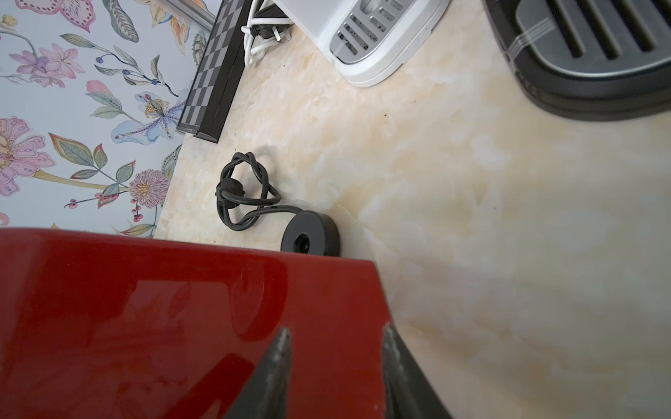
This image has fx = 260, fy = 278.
Q: The point at (538, 54) and the point at (611, 183): distance, in mm?
A: 67
Q: Distance of the point at (511, 338) relative to the point at (302, 235), in mm?
A: 154
Q: the point at (511, 338) or the point at (302, 235) nearer to camera
A: point at (511, 338)
Q: how far away is the point at (88, 401) from the camera in this shot
(Unit: mm)
A: 73
Q: Farther one, the point at (361, 33) or the point at (502, 329)?
A: point at (361, 33)
Q: What depth would a depth sensor at the camera report for the point at (538, 54), in mm?
A: 127
Q: Say the depth of the point at (611, 183). (Unit: mm)
A: 118
